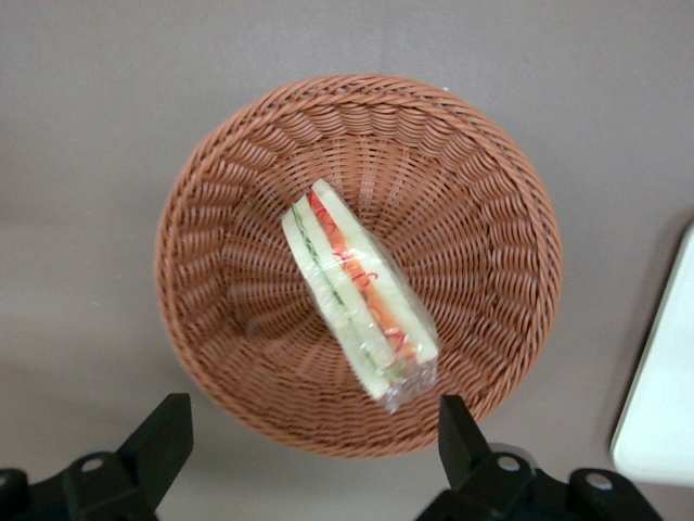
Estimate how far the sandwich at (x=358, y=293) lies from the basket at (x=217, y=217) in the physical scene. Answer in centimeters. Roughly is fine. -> My estimate is 13 centimeters.
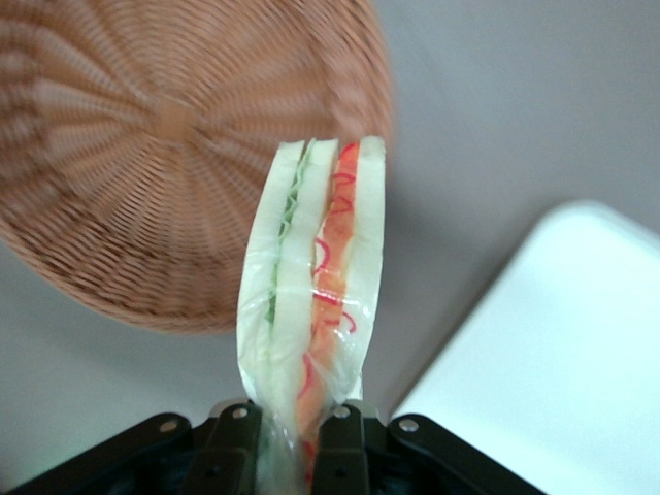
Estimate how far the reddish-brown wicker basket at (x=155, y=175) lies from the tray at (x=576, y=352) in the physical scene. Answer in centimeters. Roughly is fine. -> My estimate is 36 centimeters.
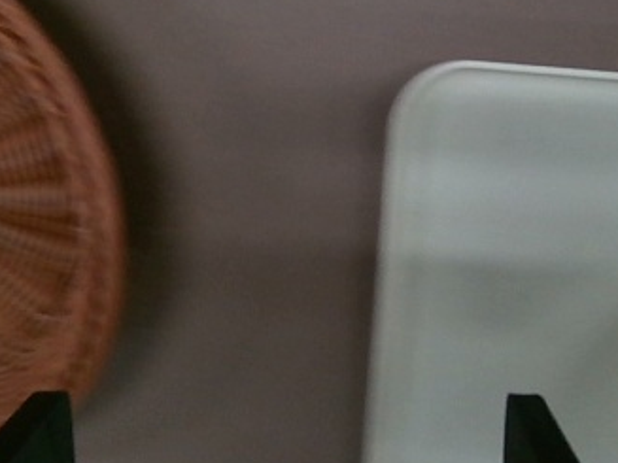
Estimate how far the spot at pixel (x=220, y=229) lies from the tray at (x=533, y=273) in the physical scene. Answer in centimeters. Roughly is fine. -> My estimate is 16 centimeters.
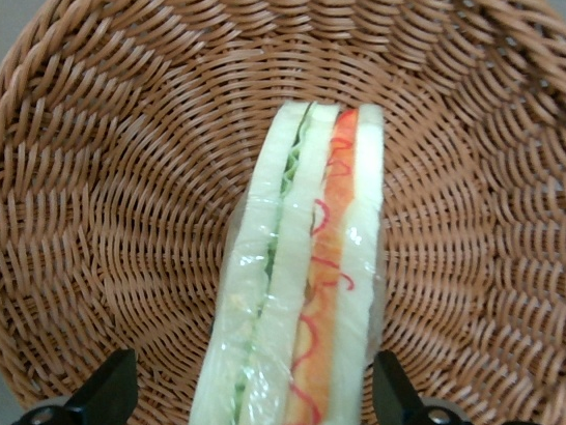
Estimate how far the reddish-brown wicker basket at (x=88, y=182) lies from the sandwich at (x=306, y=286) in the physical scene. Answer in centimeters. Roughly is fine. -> My estimate is 15 centimeters.
